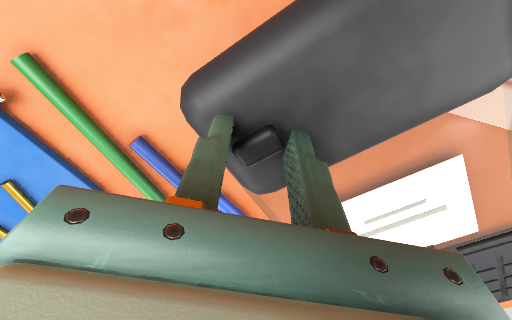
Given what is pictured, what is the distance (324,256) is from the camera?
0.204 feet

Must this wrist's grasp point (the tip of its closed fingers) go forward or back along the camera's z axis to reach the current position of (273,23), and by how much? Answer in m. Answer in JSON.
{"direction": "back", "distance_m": 0.023}

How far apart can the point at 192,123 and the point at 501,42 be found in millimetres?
161

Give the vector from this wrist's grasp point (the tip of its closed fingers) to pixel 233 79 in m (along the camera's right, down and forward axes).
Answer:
(-0.014, -0.029, -0.017)

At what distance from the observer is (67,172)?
1.013ft

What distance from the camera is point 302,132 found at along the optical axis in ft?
0.48

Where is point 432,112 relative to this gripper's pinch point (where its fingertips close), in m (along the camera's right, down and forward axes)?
(0.096, -0.013, -0.008)

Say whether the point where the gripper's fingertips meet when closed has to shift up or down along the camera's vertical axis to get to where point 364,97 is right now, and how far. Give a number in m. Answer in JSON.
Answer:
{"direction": "up", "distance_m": 0.020}

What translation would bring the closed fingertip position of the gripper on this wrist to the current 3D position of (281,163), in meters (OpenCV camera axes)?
(0.014, 0.016, 0.011)

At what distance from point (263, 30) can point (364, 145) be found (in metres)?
0.09

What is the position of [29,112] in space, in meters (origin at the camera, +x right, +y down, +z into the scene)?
(-0.247, -0.052, 0.281)

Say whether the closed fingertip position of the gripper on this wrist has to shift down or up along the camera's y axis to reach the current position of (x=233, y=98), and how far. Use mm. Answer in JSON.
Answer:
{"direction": "up", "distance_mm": 20}

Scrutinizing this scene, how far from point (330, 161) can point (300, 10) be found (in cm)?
8.7

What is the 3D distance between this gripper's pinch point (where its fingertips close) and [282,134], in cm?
1.4

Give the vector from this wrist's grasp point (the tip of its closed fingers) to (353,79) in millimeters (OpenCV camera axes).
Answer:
(48, -28, -20)

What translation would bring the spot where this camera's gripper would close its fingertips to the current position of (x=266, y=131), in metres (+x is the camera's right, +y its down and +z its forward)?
(0.004, -0.002, -0.012)

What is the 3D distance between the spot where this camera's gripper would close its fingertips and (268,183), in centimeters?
3.6

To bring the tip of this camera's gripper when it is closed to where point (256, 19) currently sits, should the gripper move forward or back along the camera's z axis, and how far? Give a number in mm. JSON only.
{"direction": "forward", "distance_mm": 76}

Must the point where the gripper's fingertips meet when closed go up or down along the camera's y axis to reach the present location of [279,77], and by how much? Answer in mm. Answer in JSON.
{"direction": "up", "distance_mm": 29}

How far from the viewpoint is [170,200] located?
0.256 ft
